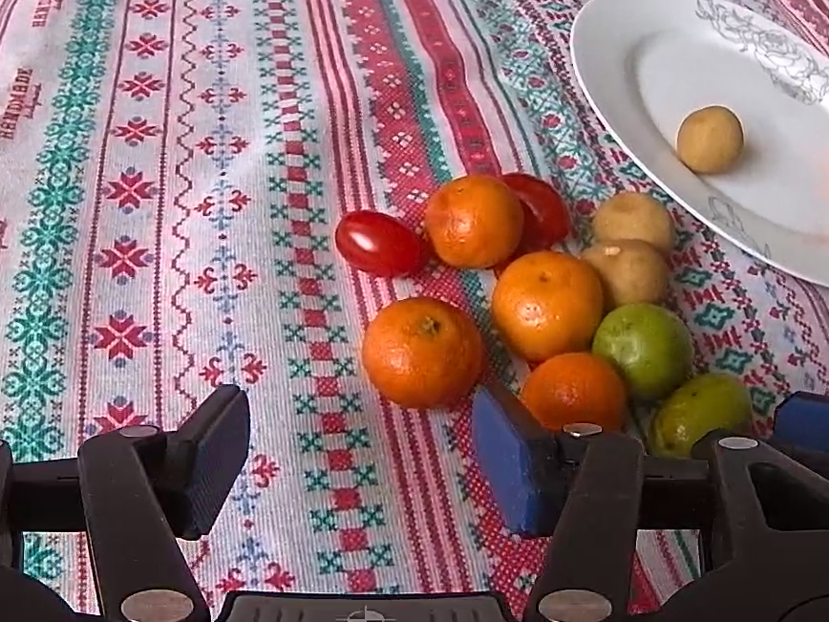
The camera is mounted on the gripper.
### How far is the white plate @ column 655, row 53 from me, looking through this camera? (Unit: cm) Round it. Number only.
33

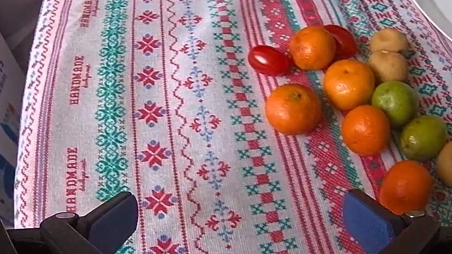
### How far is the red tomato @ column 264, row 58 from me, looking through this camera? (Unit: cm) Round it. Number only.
23

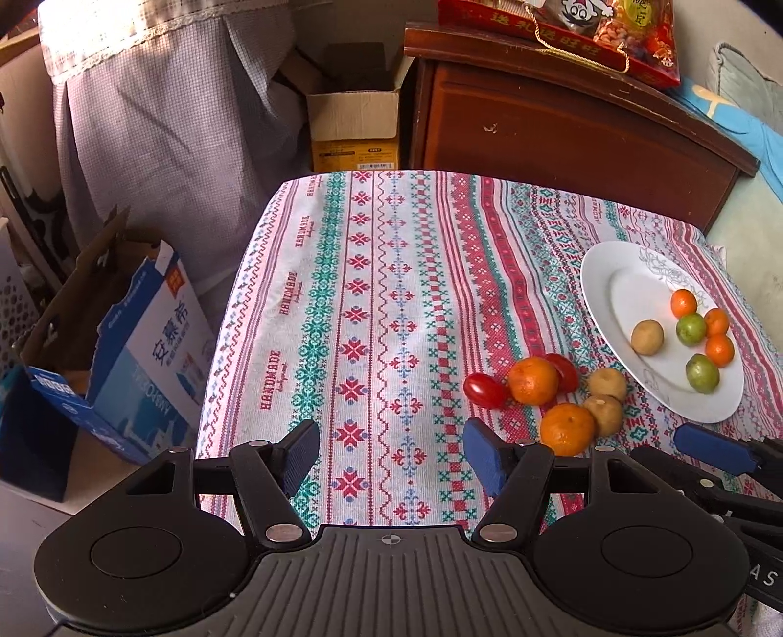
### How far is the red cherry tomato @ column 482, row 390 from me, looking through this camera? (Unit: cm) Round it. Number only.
21

